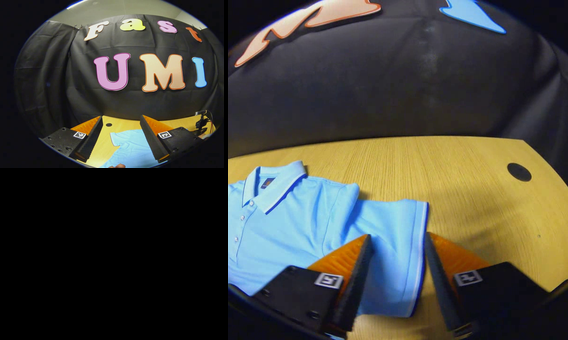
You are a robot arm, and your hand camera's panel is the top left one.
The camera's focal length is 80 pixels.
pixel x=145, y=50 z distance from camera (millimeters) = 428
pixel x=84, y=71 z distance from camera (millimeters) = 621
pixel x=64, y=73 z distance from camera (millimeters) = 696
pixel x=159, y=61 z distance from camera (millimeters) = 392
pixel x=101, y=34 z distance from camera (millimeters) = 567
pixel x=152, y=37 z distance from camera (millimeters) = 404
